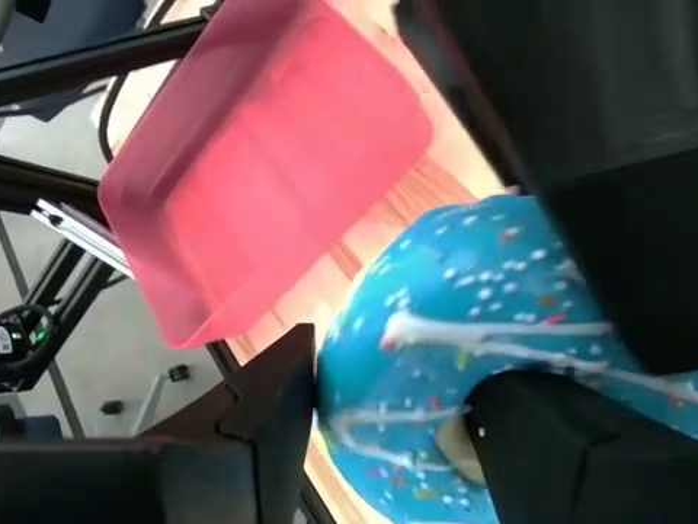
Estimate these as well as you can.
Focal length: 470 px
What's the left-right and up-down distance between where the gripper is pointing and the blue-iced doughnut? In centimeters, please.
Right: 1.1 cm, up: 2.2 cm
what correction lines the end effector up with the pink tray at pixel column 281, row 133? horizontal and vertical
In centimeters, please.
Left: 6.3 cm, up: 1.9 cm
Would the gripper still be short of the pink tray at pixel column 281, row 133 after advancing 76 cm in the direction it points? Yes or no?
No
